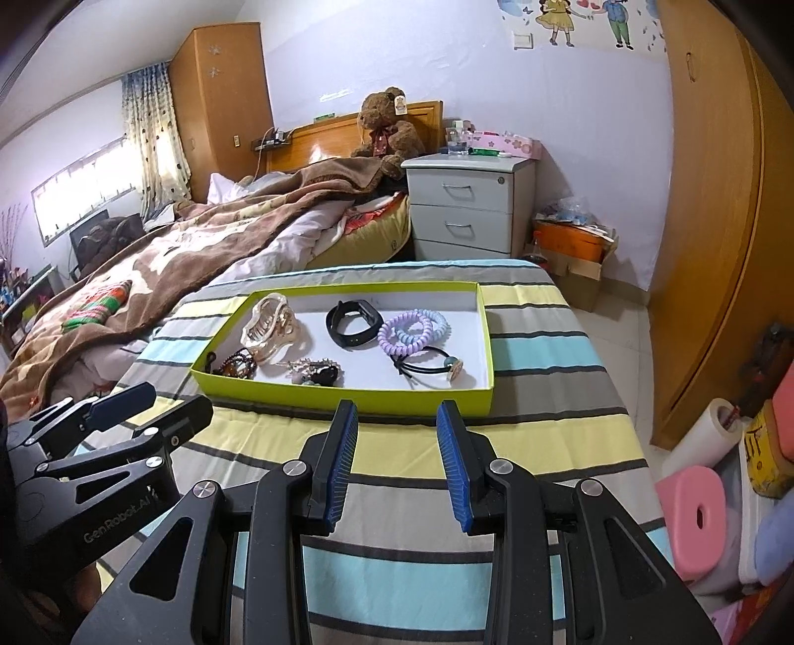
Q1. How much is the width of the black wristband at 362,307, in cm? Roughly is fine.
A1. around 5 centimetres

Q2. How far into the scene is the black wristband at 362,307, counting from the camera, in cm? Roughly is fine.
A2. around 32 centimetres

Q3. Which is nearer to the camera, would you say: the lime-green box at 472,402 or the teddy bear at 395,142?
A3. the lime-green box

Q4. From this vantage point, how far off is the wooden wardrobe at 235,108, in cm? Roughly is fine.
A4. around 153 centimetres

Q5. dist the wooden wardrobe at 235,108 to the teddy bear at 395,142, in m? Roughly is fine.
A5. around 1.53 metres

